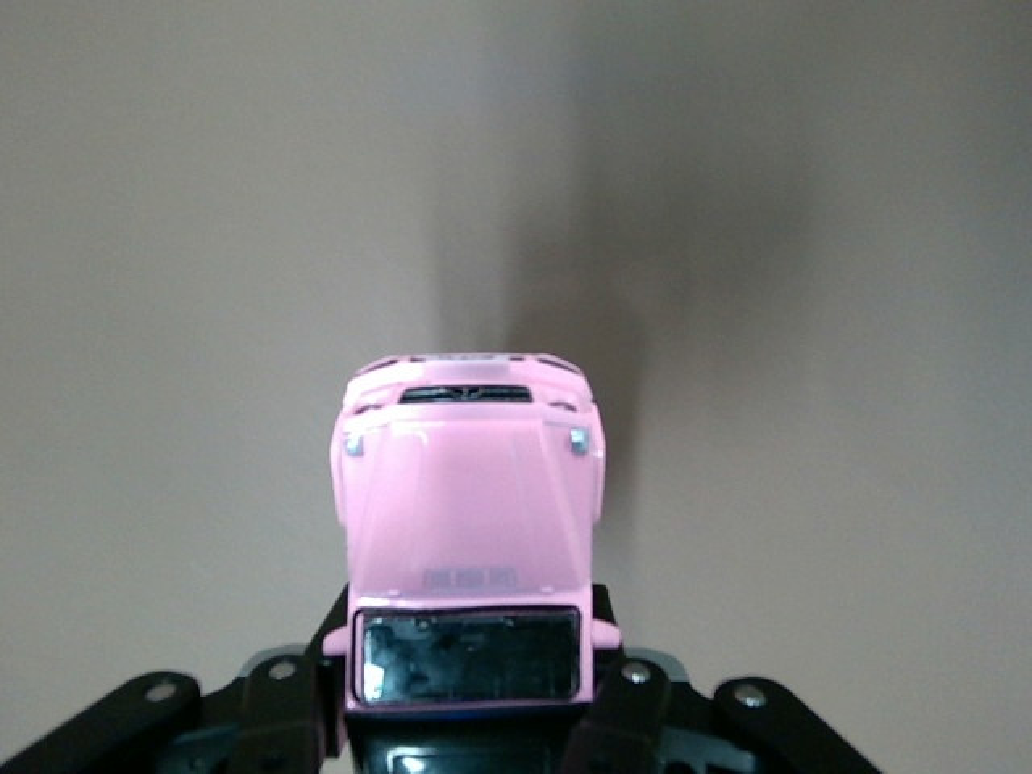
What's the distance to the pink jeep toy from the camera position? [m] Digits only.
0.11
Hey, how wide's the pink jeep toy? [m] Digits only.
0.05
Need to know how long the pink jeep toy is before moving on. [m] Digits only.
0.07
